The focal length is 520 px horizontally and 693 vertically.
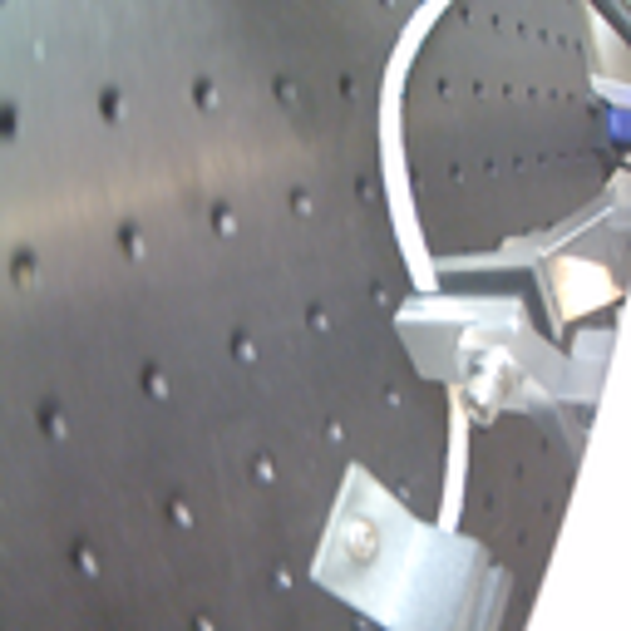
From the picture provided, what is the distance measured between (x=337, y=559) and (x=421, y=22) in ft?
0.44

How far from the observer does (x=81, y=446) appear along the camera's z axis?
0.11 m

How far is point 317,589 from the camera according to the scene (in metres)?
0.15

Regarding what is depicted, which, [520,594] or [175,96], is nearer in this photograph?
[175,96]

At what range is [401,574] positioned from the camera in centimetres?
16.3

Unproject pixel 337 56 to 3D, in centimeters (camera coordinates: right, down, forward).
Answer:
(0.8, -6.1, 15.4)

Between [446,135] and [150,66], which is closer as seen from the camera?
[150,66]

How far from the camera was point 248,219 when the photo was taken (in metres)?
0.14

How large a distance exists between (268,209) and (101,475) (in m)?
0.07

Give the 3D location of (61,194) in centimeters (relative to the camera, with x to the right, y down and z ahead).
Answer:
(-5.5, -2.1, 10.6)

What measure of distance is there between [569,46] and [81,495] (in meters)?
0.28

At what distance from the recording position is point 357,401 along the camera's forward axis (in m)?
0.16

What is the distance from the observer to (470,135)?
19.4cm

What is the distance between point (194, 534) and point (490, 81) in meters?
0.17

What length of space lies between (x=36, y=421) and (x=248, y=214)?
0.214 ft

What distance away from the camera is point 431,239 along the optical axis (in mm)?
179

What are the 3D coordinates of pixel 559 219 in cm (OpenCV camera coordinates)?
(12.3, -3.8, 24.1)

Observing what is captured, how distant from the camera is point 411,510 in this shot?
171 mm

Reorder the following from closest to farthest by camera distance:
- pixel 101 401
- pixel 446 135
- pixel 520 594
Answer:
pixel 101 401
pixel 446 135
pixel 520 594

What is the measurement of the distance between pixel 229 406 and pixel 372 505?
0.05 metres

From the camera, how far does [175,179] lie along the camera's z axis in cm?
12.2

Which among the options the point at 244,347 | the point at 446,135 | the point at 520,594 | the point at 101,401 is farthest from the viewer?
the point at 520,594

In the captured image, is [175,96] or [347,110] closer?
[175,96]
